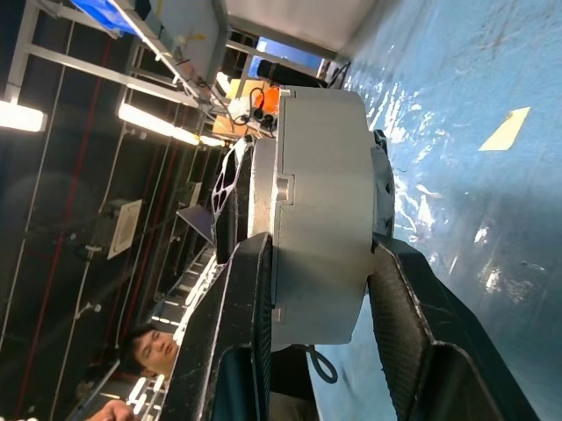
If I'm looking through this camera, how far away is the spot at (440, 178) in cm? 25.2 cm.
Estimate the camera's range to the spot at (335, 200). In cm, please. The depth is 8.9 cm.
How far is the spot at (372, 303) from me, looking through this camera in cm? Its depth is about 9.0 cm.
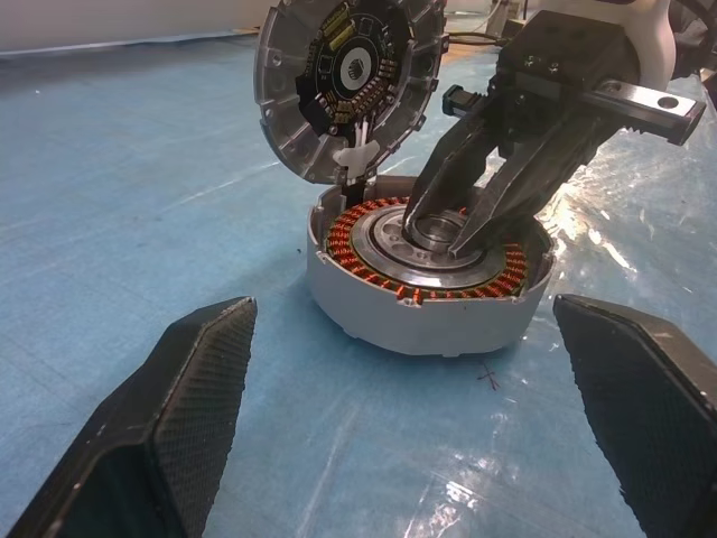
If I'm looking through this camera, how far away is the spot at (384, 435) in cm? 13.5 cm.
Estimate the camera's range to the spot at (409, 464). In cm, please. The depth is 12.7 cm.
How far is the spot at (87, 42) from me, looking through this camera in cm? Its depth is about 52.2 cm.
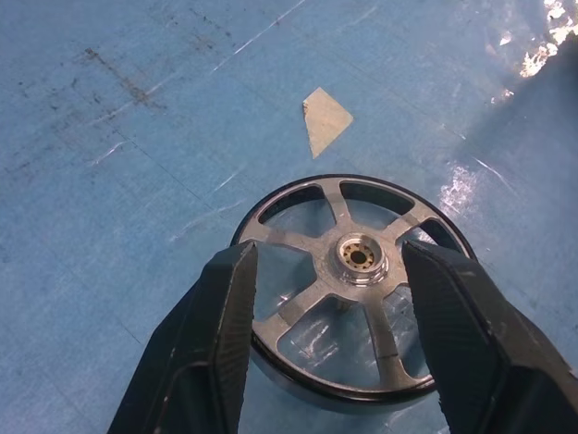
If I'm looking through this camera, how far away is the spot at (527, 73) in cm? 19.2 cm.
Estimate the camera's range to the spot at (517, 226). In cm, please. The depth is 15.8 cm.
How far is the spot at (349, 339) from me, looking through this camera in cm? Its depth is about 13.3 cm.
